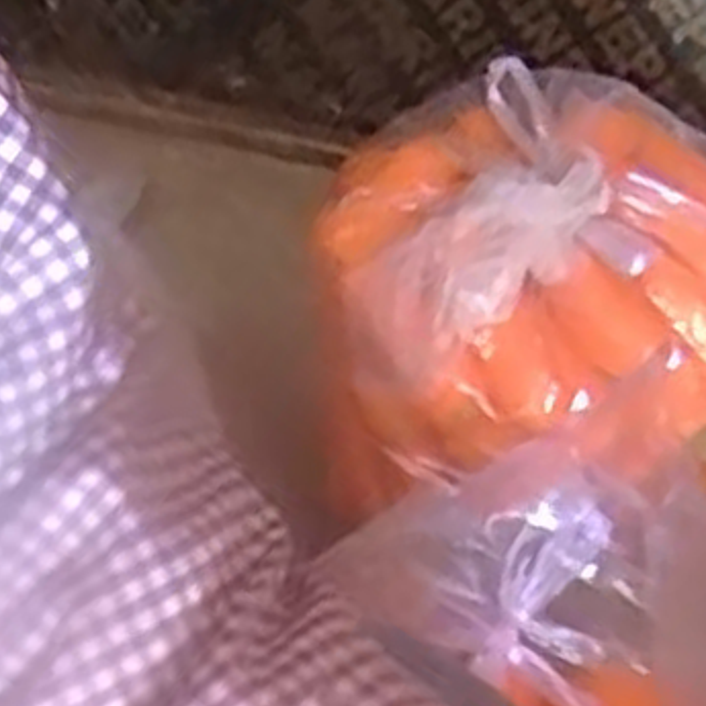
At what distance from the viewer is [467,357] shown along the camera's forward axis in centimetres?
69.2

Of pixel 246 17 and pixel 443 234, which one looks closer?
pixel 443 234

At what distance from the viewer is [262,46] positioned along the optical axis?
1168 mm

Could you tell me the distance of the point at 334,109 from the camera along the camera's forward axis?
1.17m

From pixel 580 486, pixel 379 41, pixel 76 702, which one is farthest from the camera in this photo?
pixel 379 41

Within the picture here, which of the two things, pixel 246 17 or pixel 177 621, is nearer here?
pixel 177 621

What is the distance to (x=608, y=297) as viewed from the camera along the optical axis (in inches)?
27.87

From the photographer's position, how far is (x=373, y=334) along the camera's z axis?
2.315 feet

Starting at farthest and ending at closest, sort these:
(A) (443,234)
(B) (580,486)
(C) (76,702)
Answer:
(A) (443,234) > (B) (580,486) > (C) (76,702)

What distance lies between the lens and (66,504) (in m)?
0.29

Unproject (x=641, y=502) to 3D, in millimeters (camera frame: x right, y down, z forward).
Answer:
(122, 64, 625)

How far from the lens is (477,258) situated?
0.70 metres

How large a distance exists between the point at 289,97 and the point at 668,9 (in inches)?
11.94

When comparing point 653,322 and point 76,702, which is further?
point 653,322

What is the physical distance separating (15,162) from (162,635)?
3.86 inches

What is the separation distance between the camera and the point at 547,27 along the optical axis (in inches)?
42.67

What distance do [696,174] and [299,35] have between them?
0.46 metres

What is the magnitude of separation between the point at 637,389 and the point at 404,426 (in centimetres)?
11.5

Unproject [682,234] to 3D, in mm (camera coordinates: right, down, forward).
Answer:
(163, -58, 739)

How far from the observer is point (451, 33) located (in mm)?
1094

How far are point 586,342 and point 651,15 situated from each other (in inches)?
16.52

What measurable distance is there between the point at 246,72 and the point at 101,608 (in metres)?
0.94

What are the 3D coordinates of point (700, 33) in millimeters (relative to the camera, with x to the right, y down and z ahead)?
(241, -221, 1047)
